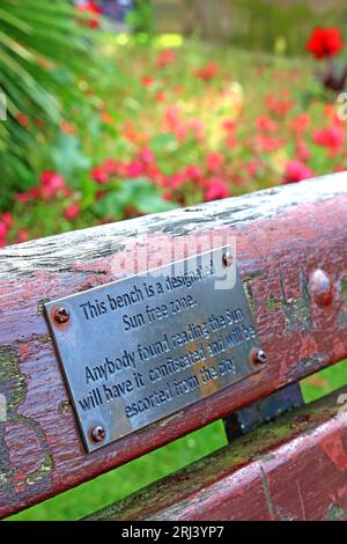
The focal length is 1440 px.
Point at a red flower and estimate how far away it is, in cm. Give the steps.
Location: (325, 42)
Edges: (307, 49), (341, 36)
Apparent size = sqrt((341 - 307)^2 + (49 - 36)^2) = 36 px
Physical size: about 7.5 cm
Depth = focal length * physical size / apparent size = 1440 * 7.5 / 36 = 300.0 cm
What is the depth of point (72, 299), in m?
1.10
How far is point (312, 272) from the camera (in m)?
1.25
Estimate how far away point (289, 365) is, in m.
1.23
